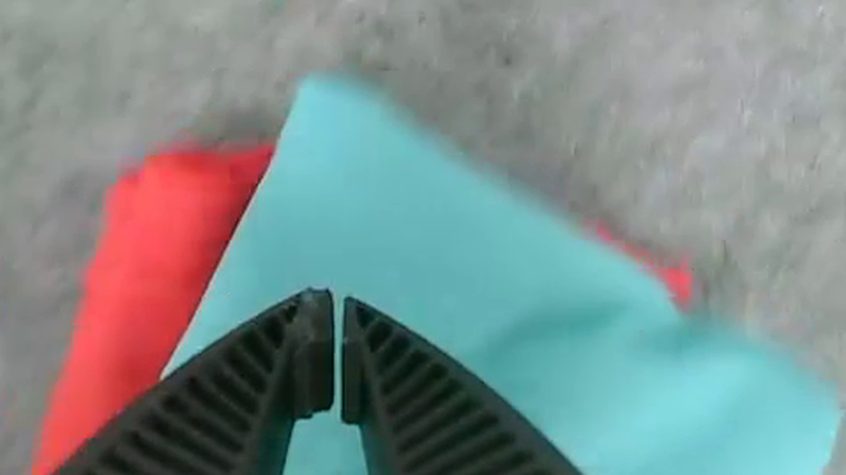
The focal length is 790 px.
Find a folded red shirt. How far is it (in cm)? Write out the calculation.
Location: (143, 292)
Edge pixels: (86, 284), (182, 331)
Span in the image = √((182 − 86)² + (331 − 284)²) = 107 px
Actual span ≈ 2.3 cm
Depth = focal length × actual span ÷ span in the image = 790 × 2.3 ÷ 107 = 17.0 cm
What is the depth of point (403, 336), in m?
0.119
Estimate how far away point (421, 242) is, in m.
0.186
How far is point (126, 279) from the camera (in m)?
0.162
